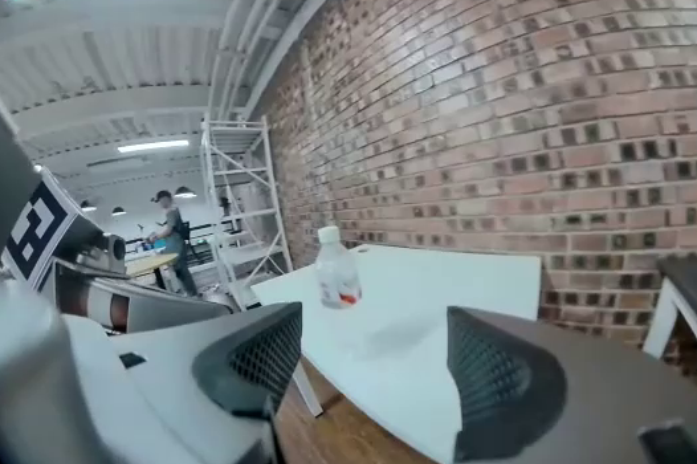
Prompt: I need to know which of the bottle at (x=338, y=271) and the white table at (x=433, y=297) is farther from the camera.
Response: the white table

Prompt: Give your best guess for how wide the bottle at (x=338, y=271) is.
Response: 2.5 inches

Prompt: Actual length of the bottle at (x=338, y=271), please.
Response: 5.0 inches

